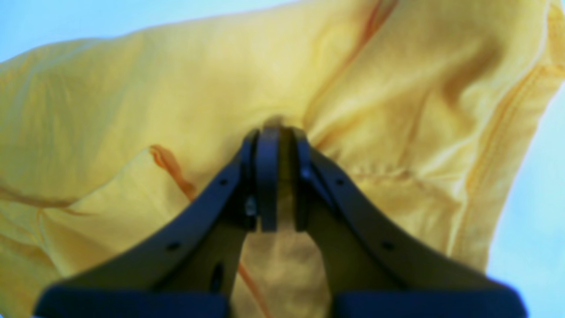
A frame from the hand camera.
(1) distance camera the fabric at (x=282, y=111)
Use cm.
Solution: 12.6 cm.
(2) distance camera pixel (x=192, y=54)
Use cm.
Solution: 13.2 cm.
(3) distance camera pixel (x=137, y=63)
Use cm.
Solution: 13.5 cm.
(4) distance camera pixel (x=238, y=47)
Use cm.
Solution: 13.0 cm.
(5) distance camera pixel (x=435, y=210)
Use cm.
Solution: 11.5 cm.
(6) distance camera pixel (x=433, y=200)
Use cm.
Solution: 11.6 cm.
